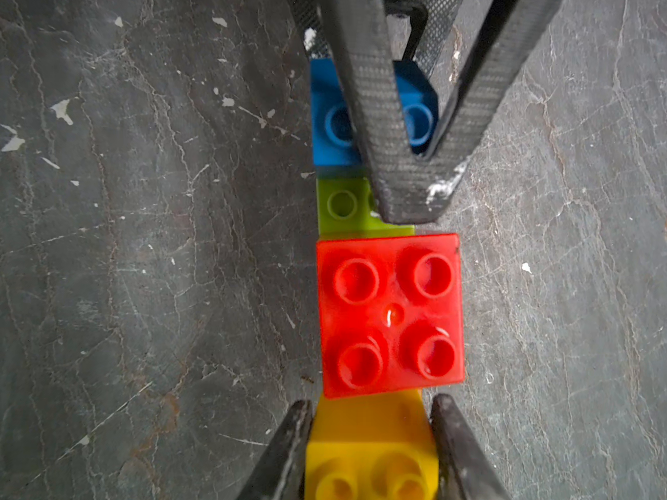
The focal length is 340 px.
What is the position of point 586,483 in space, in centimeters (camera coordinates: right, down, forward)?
(13.2, 11.4, 17.3)

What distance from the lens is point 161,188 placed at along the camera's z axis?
166 mm

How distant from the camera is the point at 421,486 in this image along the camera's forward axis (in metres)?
0.077

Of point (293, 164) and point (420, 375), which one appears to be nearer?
point (420, 375)

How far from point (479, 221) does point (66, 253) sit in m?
0.193

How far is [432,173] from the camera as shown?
7.4 cm

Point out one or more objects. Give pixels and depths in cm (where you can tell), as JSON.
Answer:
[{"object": "blue brick", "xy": [333, 115]}, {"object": "yellow brick", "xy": [371, 471], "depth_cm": 8.1}, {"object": "lime plate", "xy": [341, 205]}]

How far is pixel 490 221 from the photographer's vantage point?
0.169 meters

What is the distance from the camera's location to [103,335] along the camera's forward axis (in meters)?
0.168

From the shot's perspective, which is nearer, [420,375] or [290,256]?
[420,375]

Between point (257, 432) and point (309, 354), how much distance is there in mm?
41

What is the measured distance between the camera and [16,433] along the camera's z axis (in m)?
0.169

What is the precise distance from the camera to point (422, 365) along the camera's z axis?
0.084 metres

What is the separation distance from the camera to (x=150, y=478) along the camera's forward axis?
0.558 feet

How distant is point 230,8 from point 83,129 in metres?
0.085

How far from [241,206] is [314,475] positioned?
0.116m

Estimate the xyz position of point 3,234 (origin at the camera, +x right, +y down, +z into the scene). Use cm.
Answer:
(-14.2, -0.7, 16.6)
